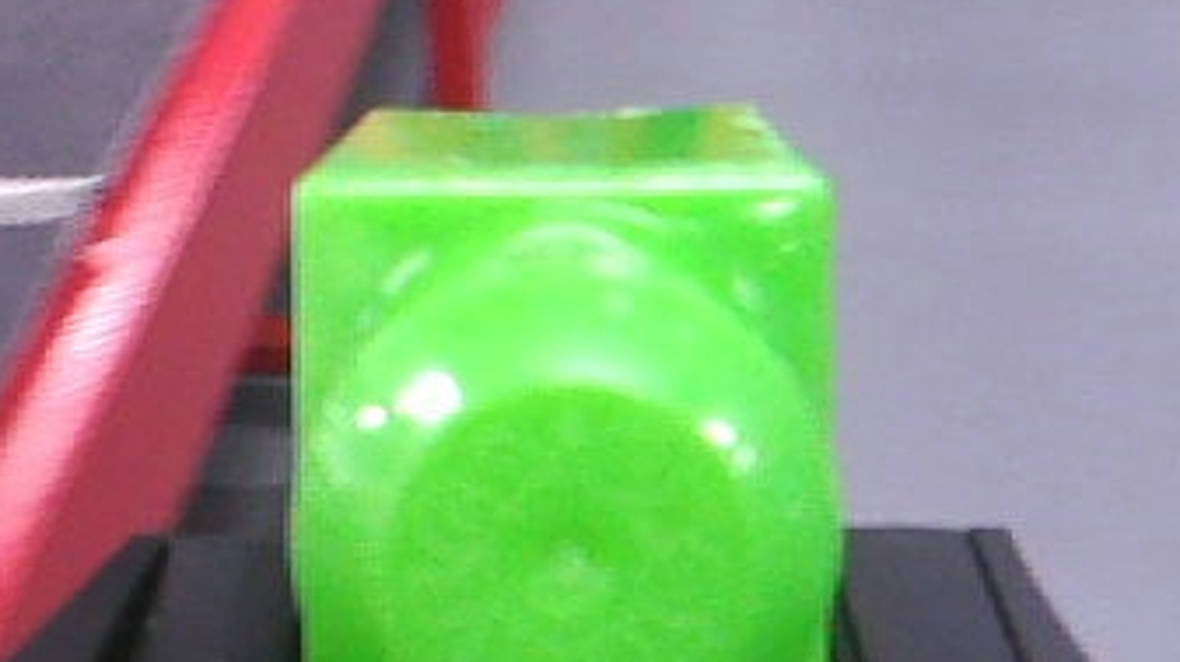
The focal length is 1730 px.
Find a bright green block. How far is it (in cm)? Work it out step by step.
Location: (565, 544)
Opposite edges: (299, 590), (831, 590)
Apparent span = 831 − 299 = 532 px
True span ≈ 3.0 cm
Depth = focal length × true span ÷ apparent span = 1730 × 3.0 ÷ 532 = 9.8 cm
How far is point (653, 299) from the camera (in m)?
0.102
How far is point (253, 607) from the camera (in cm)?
10.9
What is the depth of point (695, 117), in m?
0.177
